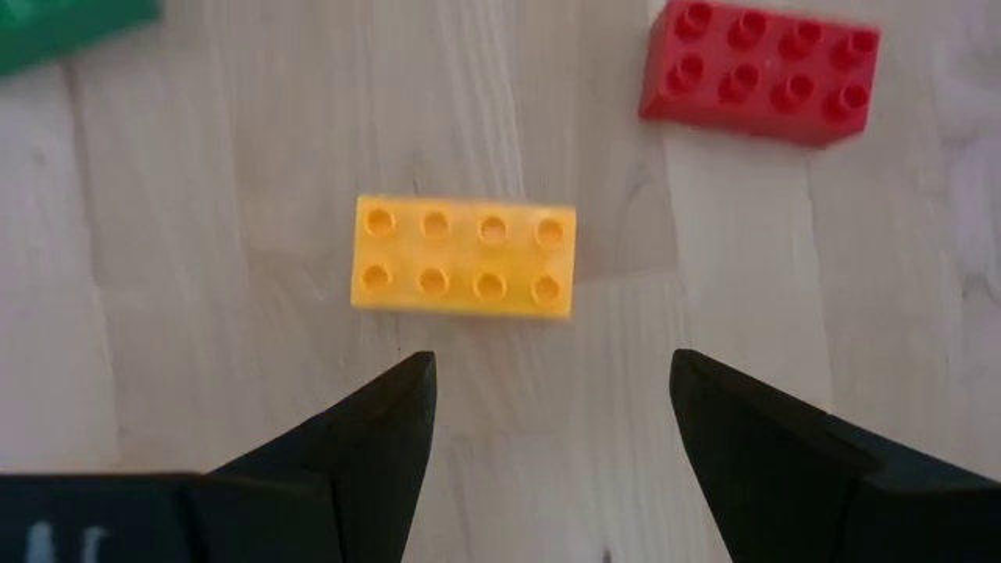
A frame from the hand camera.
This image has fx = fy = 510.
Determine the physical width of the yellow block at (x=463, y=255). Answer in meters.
0.032 m

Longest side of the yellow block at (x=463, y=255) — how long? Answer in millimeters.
62 mm

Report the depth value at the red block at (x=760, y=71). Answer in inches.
5.6 in

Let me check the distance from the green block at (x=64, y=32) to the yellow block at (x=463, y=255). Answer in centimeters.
13.9 cm

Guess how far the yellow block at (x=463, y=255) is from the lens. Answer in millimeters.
142 mm

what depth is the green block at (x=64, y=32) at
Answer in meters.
0.151 m

